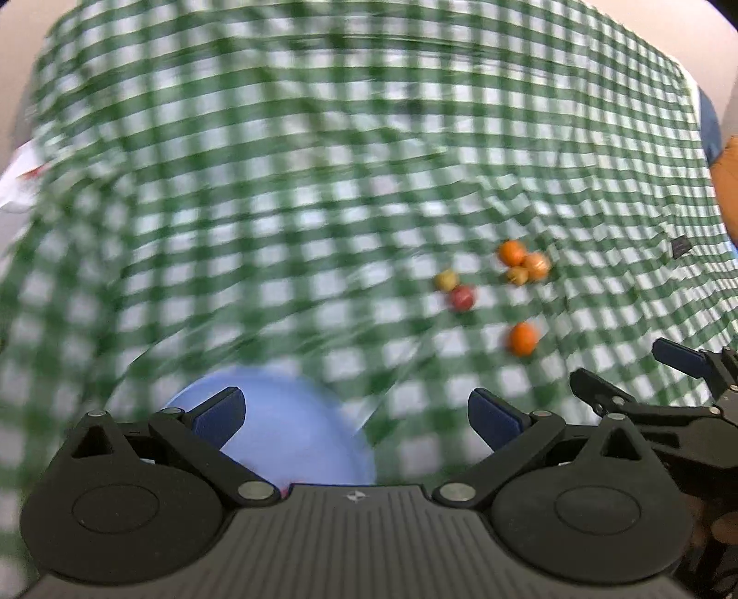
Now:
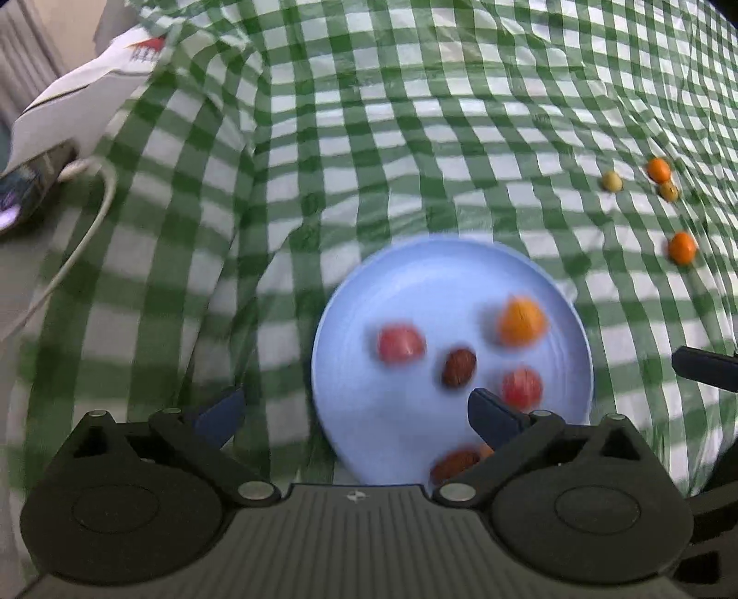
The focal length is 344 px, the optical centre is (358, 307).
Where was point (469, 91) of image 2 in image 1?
[315, 200]
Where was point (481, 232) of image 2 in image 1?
[285, 358]
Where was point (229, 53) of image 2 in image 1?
[98, 182]
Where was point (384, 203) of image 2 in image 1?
[206, 334]
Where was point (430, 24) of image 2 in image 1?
[281, 133]
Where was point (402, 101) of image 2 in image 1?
[247, 219]
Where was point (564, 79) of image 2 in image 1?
[418, 170]
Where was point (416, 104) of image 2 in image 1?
[259, 221]
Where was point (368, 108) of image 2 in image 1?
[215, 230]
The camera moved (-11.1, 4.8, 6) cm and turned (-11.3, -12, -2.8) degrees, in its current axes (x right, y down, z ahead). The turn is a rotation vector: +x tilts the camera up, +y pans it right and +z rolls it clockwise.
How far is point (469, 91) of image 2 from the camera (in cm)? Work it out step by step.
Match in image 1: (315, 200)
Lens distortion: too large to triangulate
Estimated depth ≈ 39.5 cm
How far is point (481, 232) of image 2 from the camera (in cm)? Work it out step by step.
Match in image 1: (285, 358)
Lens distortion: too large to triangulate
Estimated depth ≈ 28.6 cm
